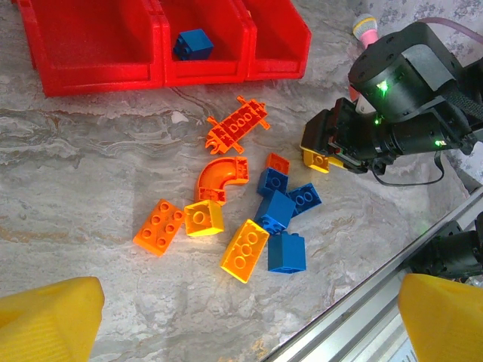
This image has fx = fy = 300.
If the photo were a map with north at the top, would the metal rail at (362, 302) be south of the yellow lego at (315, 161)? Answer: yes
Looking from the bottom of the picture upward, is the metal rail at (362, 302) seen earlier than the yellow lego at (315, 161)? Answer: yes
